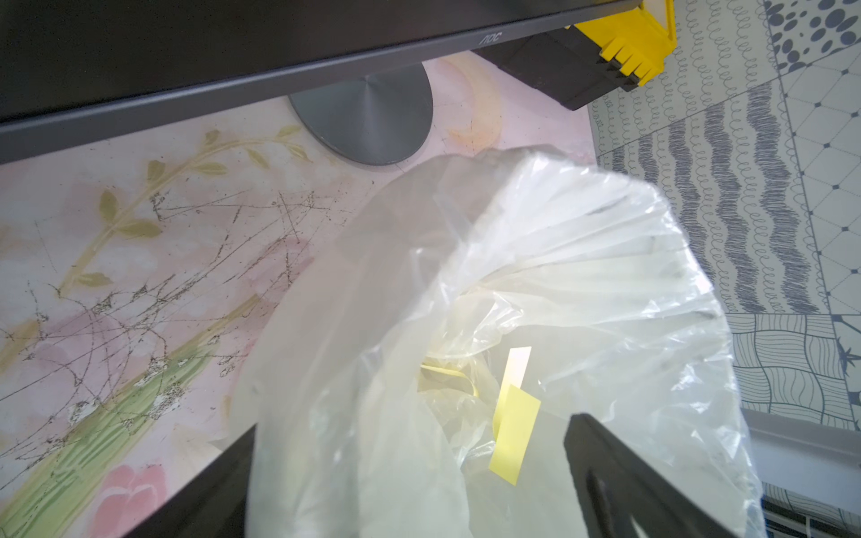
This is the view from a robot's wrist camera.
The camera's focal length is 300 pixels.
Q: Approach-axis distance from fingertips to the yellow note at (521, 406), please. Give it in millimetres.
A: ~93 millimetres.
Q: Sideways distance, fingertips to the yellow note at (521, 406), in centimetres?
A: 7 centimetres to the right.
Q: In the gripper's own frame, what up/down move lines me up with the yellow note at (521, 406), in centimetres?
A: 10 centimetres down.
